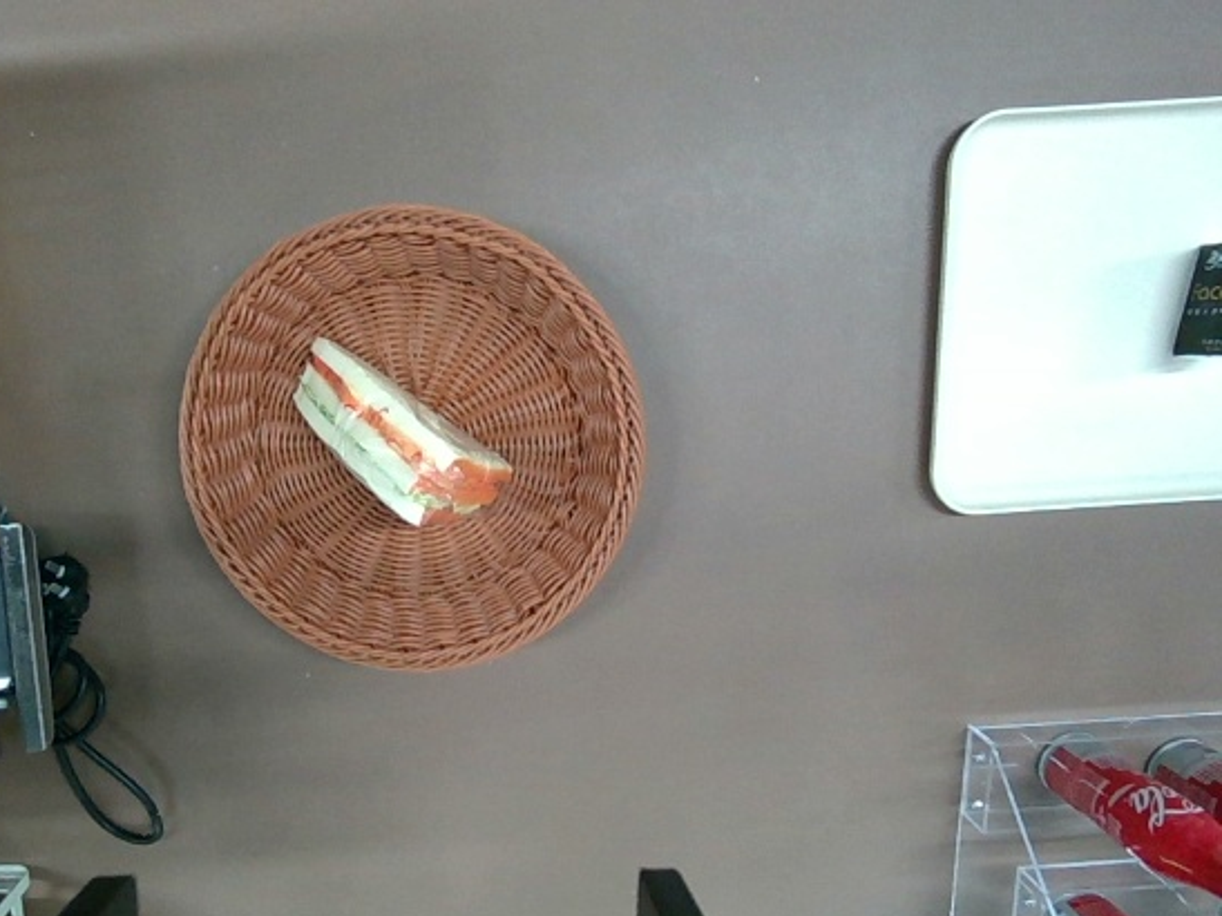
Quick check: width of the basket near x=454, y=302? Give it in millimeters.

Close to 295mm.

